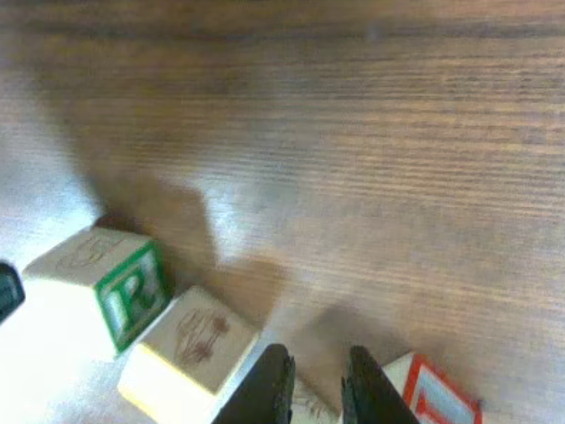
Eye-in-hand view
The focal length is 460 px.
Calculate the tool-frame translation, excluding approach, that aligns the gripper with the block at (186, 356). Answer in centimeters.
Go 4.1 cm to the left and 3.6 cm down.
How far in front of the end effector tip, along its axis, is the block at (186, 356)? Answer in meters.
Still 0.041 m.
